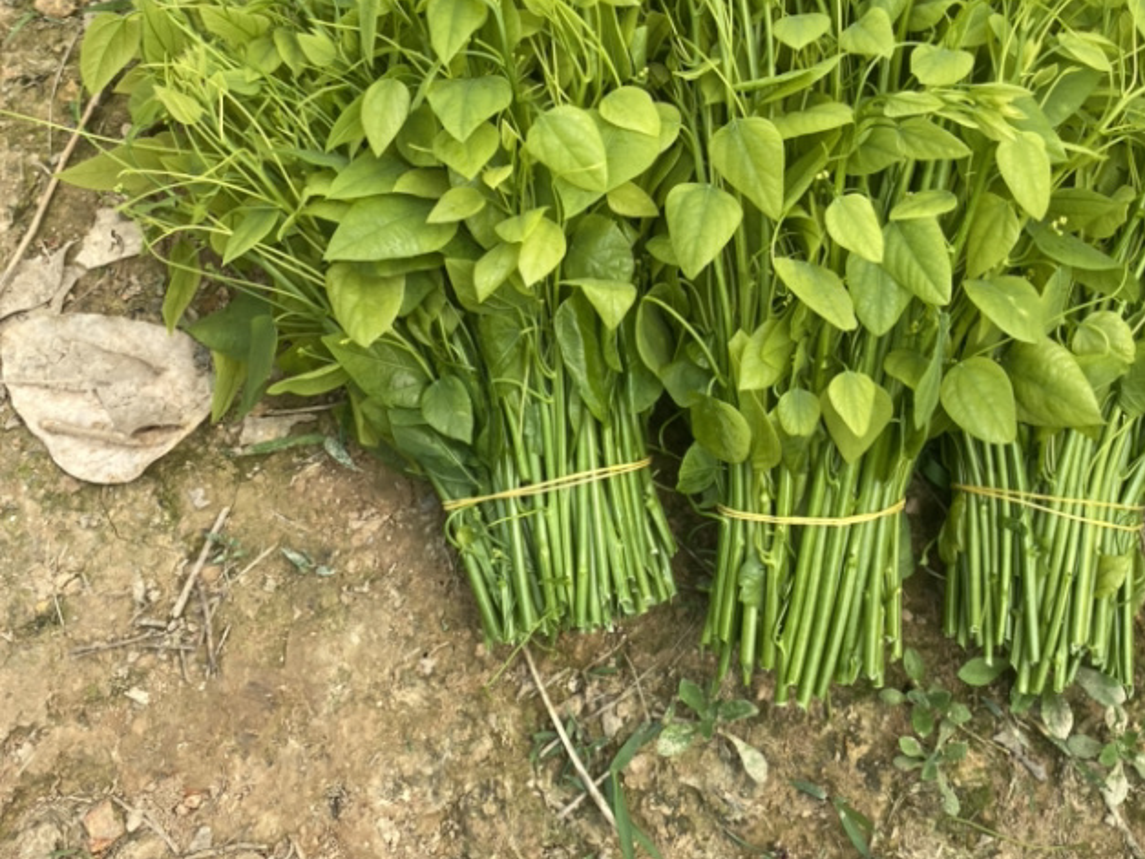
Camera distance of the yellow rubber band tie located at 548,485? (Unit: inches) 27.3
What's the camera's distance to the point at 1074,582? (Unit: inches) 27.9
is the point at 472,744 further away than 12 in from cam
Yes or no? Yes
